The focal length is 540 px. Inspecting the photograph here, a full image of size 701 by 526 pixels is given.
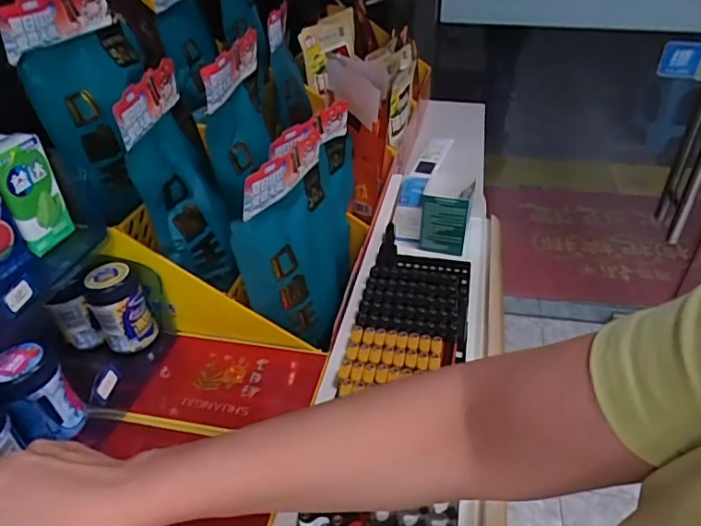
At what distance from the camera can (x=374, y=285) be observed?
607mm

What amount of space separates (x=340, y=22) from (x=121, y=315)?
2.504 ft

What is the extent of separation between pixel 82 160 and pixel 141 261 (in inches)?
4.47

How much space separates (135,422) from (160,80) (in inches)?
12.97

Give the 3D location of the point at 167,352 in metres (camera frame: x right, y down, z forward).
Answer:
(-0.187, 0.091, 0.556)

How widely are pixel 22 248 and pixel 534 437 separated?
16.77 inches

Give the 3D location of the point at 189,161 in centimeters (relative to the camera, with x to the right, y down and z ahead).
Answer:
(-16.3, -10.2, 55.1)

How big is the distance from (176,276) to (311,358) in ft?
0.51

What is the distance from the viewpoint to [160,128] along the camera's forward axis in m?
0.53

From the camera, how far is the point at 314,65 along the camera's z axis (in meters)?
0.94

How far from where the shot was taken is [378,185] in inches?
34.29

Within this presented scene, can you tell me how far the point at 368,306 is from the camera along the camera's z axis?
581 mm

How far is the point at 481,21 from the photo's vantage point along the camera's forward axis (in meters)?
1.72

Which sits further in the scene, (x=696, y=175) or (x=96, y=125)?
(x=696, y=175)

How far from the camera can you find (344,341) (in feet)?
1.84

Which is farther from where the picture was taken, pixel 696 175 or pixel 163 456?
pixel 696 175

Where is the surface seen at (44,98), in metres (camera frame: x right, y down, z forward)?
(-0.271, -0.146, 0.487)

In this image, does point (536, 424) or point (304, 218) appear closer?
point (536, 424)

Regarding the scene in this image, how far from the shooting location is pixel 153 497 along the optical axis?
0.33 metres

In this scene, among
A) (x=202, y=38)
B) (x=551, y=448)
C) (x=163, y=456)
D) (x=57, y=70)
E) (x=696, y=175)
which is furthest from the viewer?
(x=696, y=175)

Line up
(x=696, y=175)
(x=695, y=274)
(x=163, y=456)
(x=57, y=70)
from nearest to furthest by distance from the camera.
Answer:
(x=163, y=456)
(x=57, y=70)
(x=696, y=175)
(x=695, y=274)

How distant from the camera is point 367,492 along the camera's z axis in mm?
330

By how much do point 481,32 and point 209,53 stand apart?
4.291 ft
